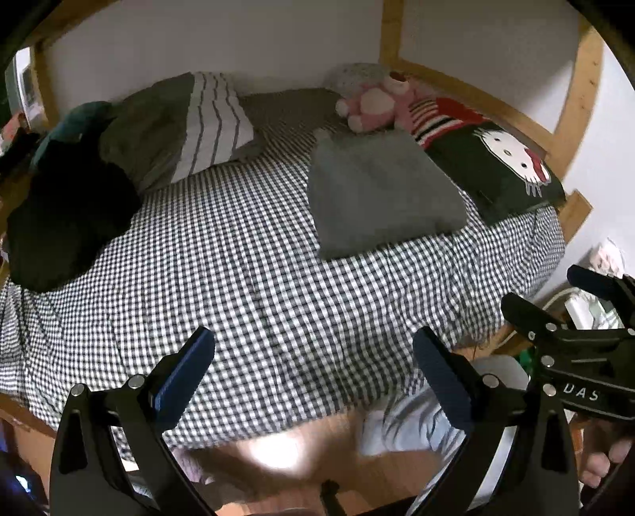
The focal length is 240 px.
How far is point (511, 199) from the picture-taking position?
0.41 metres

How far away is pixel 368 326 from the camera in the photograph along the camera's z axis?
34.9 centimetres

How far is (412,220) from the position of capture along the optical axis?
0.36 m

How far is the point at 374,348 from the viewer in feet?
1.12

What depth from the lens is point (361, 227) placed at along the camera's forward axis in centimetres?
35.3

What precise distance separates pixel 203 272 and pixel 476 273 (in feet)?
1.60

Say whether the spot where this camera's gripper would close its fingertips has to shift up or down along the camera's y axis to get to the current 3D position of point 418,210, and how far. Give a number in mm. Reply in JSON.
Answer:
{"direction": "up", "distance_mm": 125}

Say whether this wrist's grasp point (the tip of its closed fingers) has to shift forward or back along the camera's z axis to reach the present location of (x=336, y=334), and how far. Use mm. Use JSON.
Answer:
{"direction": "forward", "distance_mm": 211}

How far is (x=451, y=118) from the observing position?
573 mm

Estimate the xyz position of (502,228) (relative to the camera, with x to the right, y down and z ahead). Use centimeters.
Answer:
(41.0, -8.2, 41.9)

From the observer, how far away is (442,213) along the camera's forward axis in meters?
0.37

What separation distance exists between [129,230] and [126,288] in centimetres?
16.2

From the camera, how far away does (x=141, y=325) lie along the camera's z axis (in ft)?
1.04

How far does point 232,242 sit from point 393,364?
333mm

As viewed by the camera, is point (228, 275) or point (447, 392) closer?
point (447, 392)

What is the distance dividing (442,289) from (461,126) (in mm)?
538

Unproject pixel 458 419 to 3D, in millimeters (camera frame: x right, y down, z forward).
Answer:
(51, 54, 63)

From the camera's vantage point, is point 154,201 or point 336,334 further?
point 154,201

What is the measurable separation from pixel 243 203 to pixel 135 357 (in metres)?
0.35

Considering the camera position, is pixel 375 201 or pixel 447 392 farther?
pixel 375 201

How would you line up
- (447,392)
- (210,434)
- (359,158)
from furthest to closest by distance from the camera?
(359,158) → (210,434) → (447,392)

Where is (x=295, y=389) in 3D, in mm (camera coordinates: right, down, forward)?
(-28, 174, 315)

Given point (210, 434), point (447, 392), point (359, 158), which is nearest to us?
point (447, 392)

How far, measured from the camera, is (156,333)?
314 mm

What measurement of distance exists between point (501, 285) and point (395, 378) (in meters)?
0.29

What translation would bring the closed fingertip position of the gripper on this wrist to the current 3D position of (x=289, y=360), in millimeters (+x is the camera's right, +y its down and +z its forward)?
(-36, 97, 193)

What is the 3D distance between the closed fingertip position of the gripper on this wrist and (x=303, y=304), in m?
0.22
